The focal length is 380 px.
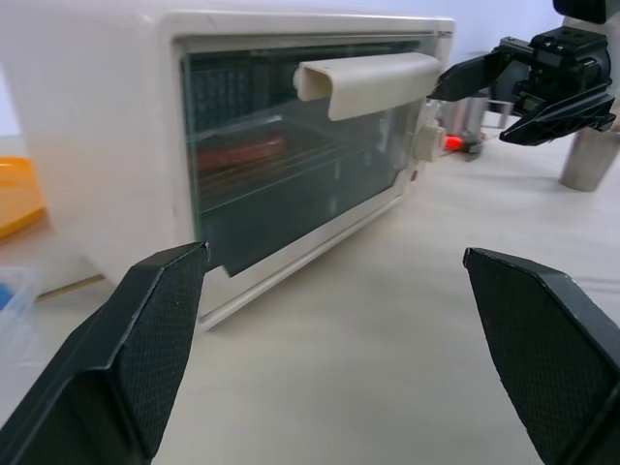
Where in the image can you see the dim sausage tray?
(301, 168)

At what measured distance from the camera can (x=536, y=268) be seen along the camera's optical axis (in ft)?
0.26

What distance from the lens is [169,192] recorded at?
18.8 centimetres

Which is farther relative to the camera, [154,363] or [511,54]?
[511,54]

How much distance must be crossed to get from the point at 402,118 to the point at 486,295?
29.5cm

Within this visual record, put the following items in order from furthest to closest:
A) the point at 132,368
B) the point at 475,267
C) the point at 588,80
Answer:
the point at 588,80 > the point at 475,267 > the point at 132,368

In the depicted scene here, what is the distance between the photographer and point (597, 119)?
26.0 cm

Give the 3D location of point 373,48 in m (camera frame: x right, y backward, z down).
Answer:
(0.044, -0.267, -0.131)

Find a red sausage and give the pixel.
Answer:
(241,153)

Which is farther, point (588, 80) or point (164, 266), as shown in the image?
point (588, 80)

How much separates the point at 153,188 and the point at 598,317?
0.18 metres

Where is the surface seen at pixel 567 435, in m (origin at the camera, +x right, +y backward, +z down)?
(0.043, -0.064, 0.034)

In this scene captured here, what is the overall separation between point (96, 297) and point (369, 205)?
0.824ft

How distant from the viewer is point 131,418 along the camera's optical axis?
0.06 metres

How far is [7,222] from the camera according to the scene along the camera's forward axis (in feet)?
1.16

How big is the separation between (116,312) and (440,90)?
11.91 inches

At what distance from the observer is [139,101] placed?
0.551 ft

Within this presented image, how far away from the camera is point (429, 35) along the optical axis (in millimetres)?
291

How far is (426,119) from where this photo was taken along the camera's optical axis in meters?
0.39
